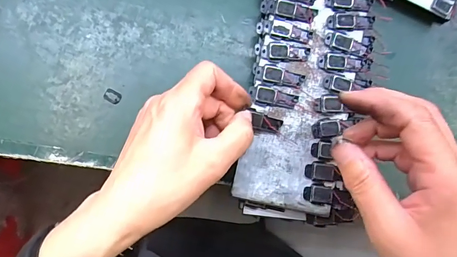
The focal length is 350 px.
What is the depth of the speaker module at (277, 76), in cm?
28.7
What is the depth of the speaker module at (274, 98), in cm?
28.6
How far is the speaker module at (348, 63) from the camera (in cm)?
29.2
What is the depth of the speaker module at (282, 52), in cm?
28.9
